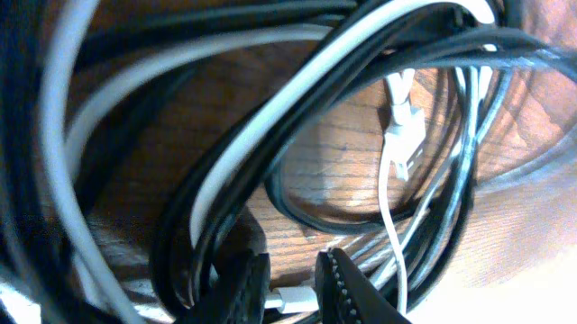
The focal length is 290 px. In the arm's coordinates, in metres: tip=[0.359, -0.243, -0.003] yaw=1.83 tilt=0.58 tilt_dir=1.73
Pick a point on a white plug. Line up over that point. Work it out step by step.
White plug: at (292, 300)
Where the gripper would land: (277, 252)
Gap right in the image ~ 0.001 m
Gap up in the image ~ -0.019 m
Image right, in the arm's axes = (cos(yaw), sin(yaw)) = (cos(1.83), sin(1.83)) = (-0.256, 0.967)
Image up, in the arm's axes = (-sin(yaw), cos(yaw)) = (-0.967, -0.256)
Move = gap right * image right + gap up * image up = 0.001 * (-0.256, 0.967) + (-0.019) * (-0.967, -0.256) = (0.018, 0.006) m
Goal = tip + move = (0.359, -0.243) + (0.018, 0.006) = (0.377, -0.237) m
Distance to move = sqrt(0.018**2 + 0.006**2) = 0.019 m
Lined up to begin with (within 0.02 m)? 0.019 < 0.02, so yes
